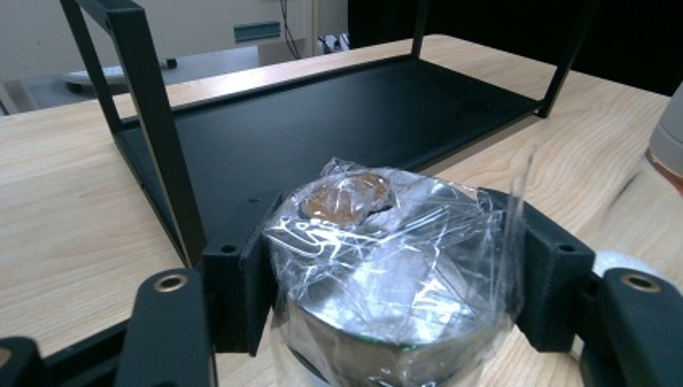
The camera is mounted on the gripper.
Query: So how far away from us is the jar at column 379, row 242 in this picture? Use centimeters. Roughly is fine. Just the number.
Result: 8
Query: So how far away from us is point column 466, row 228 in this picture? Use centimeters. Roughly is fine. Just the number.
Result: 8
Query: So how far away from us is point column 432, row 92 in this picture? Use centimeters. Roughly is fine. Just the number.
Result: 49
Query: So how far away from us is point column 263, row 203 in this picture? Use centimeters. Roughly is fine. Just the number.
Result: 9
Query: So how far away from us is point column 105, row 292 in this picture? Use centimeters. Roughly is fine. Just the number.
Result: 23
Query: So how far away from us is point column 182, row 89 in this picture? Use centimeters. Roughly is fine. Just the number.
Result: 50
